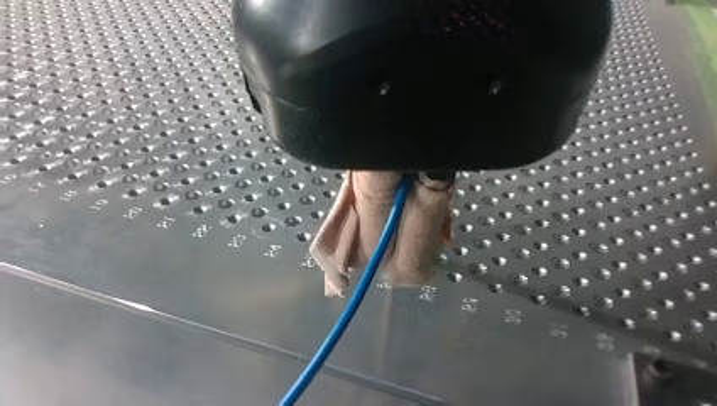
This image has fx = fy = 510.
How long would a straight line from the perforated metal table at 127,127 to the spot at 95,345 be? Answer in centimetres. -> 17.7
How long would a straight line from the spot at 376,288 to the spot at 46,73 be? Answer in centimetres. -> 31.6
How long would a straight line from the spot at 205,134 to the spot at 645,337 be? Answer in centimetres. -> 27.6
